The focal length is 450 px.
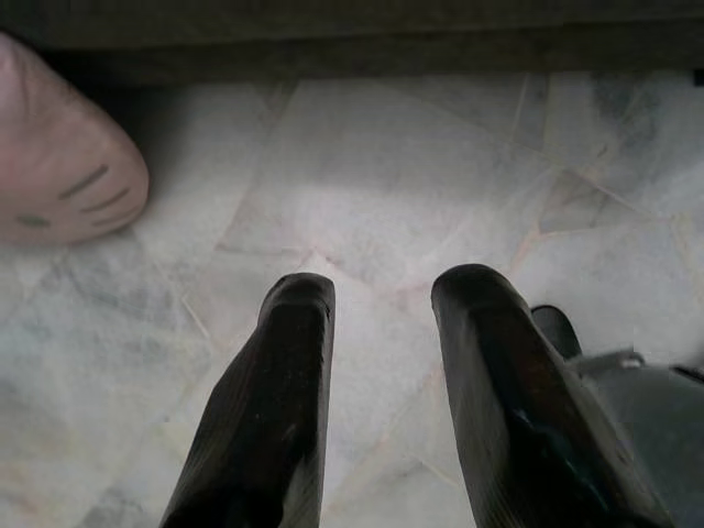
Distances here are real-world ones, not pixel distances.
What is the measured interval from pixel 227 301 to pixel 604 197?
55.5cm

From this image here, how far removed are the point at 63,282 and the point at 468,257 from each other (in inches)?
25.16

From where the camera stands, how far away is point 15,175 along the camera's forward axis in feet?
1.657

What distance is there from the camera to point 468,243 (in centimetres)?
62.6

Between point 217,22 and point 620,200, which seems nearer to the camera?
point 217,22

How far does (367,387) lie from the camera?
2.076 feet

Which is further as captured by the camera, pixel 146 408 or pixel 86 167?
pixel 146 408

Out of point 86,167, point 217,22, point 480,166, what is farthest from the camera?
point 480,166

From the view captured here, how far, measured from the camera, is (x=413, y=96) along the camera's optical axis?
652 mm

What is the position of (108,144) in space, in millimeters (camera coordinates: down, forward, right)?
(-146, 548, -307)

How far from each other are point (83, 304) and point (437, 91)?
2.102 ft

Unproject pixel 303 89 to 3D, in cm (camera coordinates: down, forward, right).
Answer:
(-26.5, 68.2, -8.3)

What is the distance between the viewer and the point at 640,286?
1.934 feet

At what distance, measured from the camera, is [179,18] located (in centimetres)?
39.7

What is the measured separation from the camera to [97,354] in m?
0.704

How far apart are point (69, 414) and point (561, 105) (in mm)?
878

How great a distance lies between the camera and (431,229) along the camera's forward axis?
0.635 m

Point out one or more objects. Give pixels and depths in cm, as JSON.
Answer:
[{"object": "pink cushion", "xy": [62, 165], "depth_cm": 52.2}]
